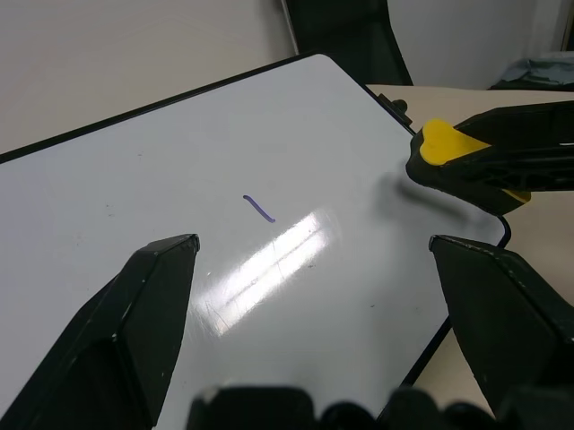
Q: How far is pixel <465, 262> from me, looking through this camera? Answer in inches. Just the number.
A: 3.5
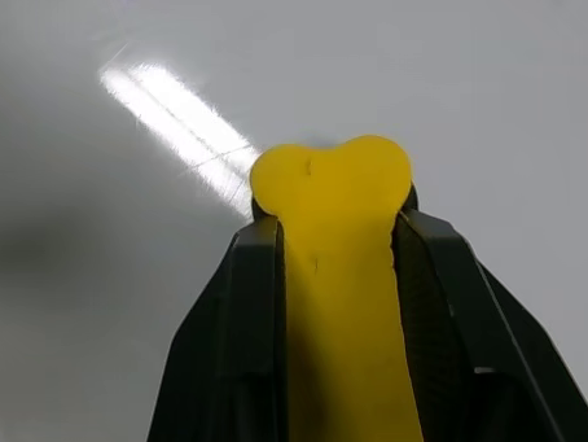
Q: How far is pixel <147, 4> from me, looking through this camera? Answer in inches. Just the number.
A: 6.0
